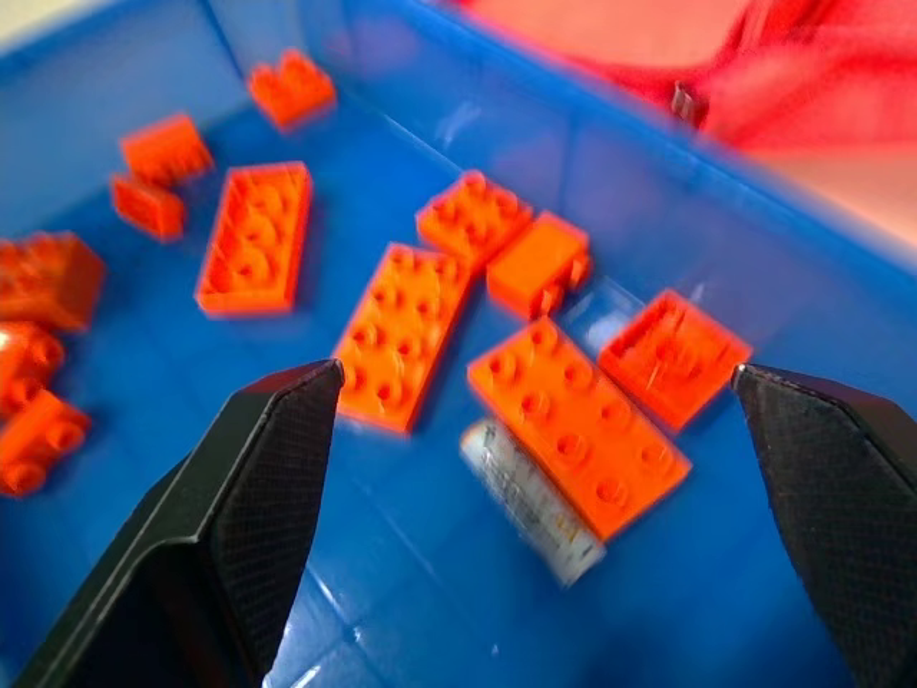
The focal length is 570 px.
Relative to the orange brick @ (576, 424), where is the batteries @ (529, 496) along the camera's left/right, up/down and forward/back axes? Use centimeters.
Left 1.4 centimetres; down 1.9 centimetres; back 0.4 centimetres

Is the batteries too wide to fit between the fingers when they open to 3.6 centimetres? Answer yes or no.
No

